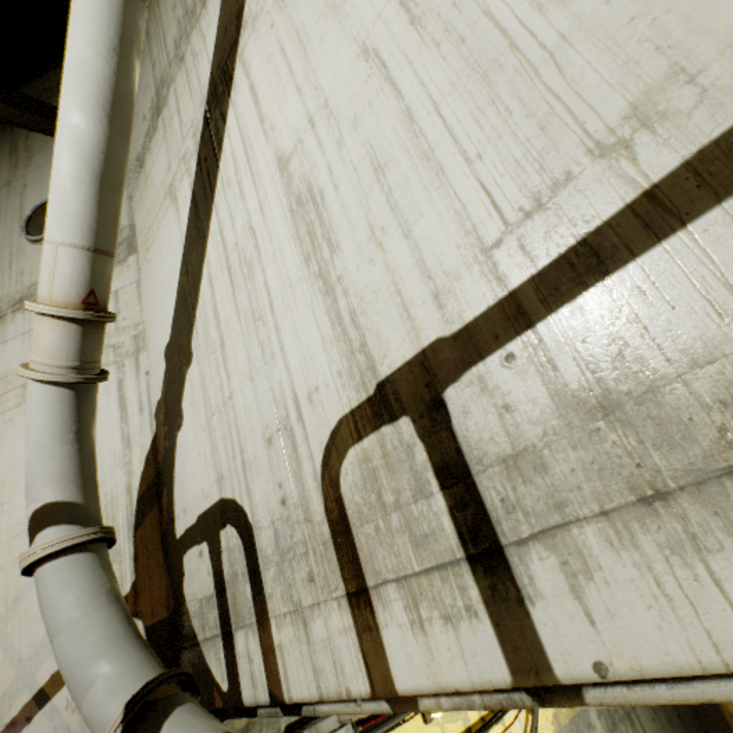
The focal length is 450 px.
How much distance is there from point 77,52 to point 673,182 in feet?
12.9

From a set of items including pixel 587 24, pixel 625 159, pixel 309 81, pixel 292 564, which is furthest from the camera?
pixel 309 81

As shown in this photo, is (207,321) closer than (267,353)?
No

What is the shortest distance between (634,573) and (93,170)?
4.06 metres

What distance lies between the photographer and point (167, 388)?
465 cm

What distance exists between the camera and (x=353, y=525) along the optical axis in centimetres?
240

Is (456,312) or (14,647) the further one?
(14,647)

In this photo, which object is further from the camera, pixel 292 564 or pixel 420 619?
pixel 292 564

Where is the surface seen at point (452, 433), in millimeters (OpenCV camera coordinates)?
(376, 295, 1992)

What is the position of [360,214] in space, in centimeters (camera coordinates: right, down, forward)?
(-4, -88, 257)

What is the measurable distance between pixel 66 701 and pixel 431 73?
19.0 feet

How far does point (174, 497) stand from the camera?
427cm

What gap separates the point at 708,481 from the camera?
1.34 m

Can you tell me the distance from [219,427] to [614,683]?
3023mm

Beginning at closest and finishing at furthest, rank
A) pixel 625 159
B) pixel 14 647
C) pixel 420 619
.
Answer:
pixel 625 159 → pixel 420 619 → pixel 14 647

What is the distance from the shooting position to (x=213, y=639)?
11.3 ft

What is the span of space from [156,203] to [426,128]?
4.46 meters

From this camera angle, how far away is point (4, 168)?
24.7 ft

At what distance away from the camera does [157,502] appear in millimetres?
4484

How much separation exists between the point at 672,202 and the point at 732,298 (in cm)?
36

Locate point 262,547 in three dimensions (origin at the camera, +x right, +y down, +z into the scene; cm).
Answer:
(-73, 125, 305)

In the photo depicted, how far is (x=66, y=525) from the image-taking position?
3.28 metres

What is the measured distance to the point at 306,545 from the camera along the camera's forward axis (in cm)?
269
